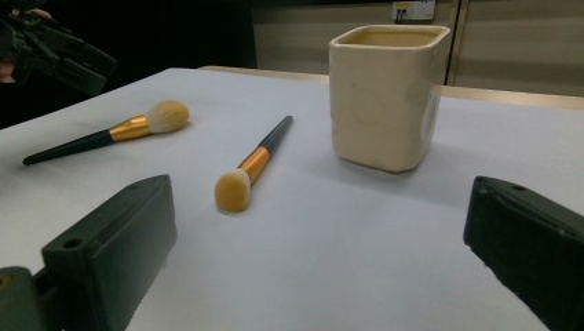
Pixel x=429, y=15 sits 123.8 centimeters from the camera.
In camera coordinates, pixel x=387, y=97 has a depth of 22.3 centimeters.
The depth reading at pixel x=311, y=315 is 16.6 centimeters.
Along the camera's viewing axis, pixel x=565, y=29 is 106.2 centimeters out.
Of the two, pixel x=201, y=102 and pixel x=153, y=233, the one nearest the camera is pixel x=153, y=233.
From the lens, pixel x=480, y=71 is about 126.7 centimeters away.
